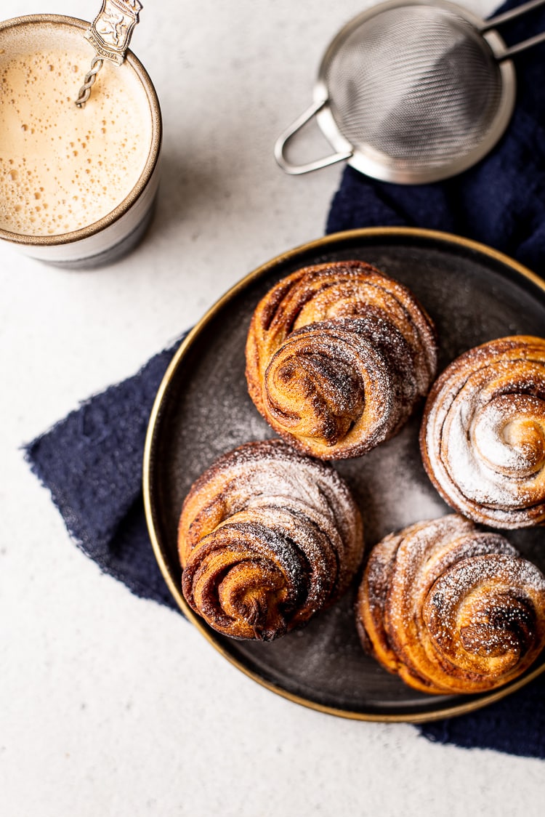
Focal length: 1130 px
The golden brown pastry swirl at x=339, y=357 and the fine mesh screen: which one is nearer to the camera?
golden brown pastry swirl

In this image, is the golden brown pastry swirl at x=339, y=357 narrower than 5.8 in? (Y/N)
Y.

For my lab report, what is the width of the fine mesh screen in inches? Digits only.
3.1

